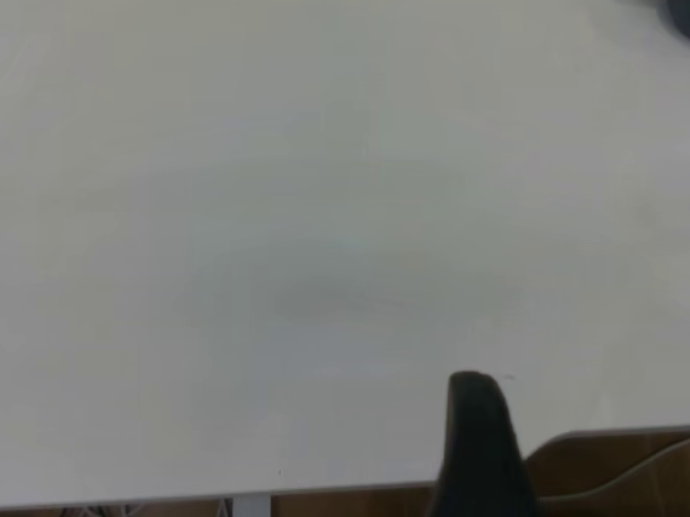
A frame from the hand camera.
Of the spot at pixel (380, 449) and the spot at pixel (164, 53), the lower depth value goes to the spot at pixel (380, 449).
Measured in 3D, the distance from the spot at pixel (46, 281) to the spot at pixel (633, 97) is 18 inches.
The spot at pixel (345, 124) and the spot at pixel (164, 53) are 6 inches apart.
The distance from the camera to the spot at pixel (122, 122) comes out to 23 inches.
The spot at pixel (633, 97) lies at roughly 22 inches from the camera.
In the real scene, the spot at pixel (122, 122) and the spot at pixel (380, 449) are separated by 12 inches, point to point.
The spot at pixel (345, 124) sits 22 inches from the camera.
